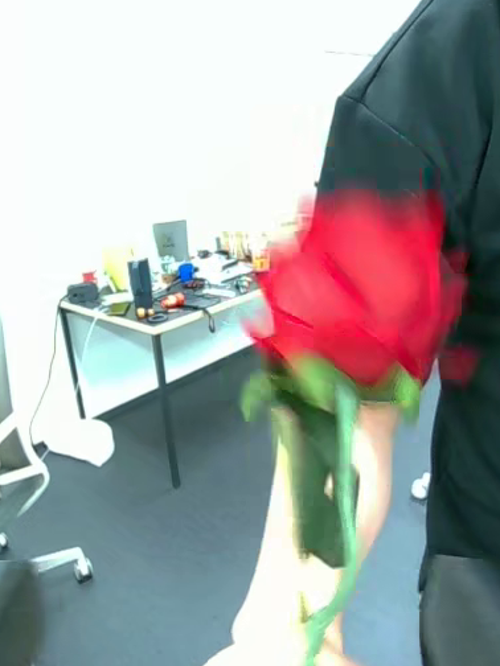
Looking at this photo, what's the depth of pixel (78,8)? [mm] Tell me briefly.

Relative to the camera, pixel (78,8) sits at a depth of 2249 mm.

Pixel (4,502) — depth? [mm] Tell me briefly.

Pixel (4,502) sits 1347 mm from the camera.

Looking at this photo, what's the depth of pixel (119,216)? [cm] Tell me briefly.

Pixel (119,216) lies at roughly 260.1 cm from the camera.

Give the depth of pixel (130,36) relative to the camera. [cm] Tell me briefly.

Pixel (130,36) sits 245.0 cm from the camera.

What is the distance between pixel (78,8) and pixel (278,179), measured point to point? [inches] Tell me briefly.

Straight-line distance, pixel (78,8) to pixel (278,179): 59.9 in.

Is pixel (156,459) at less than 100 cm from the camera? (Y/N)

N

